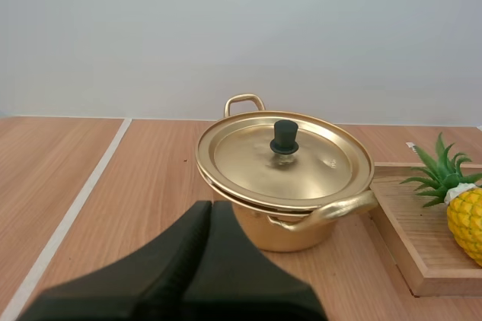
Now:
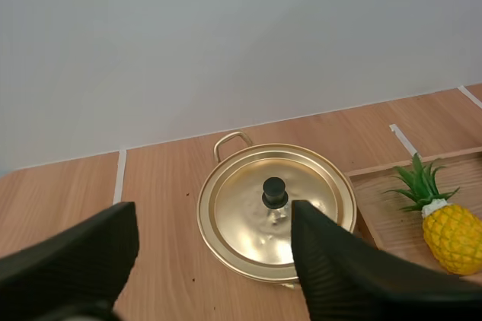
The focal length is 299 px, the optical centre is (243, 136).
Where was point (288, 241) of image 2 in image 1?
[294, 181]
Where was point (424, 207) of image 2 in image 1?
[449, 191]
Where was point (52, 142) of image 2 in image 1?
[61, 92]
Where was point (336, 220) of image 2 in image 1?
[350, 177]
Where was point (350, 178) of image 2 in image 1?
hidden
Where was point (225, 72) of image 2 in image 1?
[249, 53]
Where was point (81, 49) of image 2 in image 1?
out of view
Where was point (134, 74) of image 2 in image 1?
[163, 34]
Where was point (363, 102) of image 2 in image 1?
[379, 121]
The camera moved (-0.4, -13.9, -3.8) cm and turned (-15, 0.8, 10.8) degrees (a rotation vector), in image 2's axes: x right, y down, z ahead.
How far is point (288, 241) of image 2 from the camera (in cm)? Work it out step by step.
In image 1: (294, 181)
Lens distortion: small
Without the rotation = (294, 181) rotated by (15, -0.8, -10.8) degrees = (290, 93)
Disparity in y = 93 - 241 = -148 px
Pixels from centre = 93 - 136 = -43 px
Depth = (focal length × move down - pixels from centre × move ahead) / disparity = (299 × (-13.9) - (-43) × (-3.8)) / (-148) = (-4156.1 - 163.4) / (-148) = -4319.5 / (-148) = 29.2 cm
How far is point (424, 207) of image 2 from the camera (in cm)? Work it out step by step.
In image 1: (449, 191)
Lens distortion: small
Without the rotation = (449, 191) rotated by (15, -0.8, -10.8) degrees = (443, 73)
Disparity in y = 73 - 207 = -134 px
Pixels from centre = 73 - 136 = -63 px
Depth = (focal length × move down - pixels from centre × move ahead) / disparity = (299 × (-13.9) - (-63) × (-3.8)) / (-134) = (-4156.1 - 239.4) / (-134) = -4395.5 / (-134) = 32.8 cm
